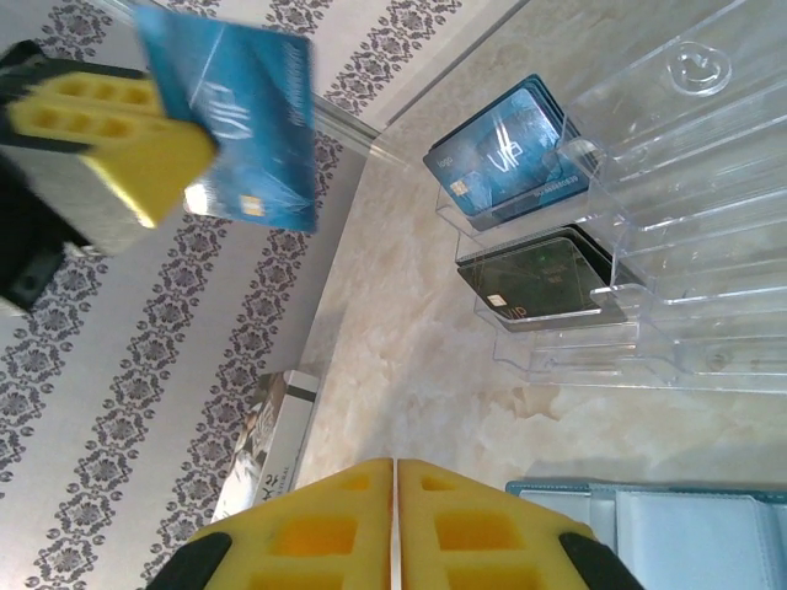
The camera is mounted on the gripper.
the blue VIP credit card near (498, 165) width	5.6 centimeters.
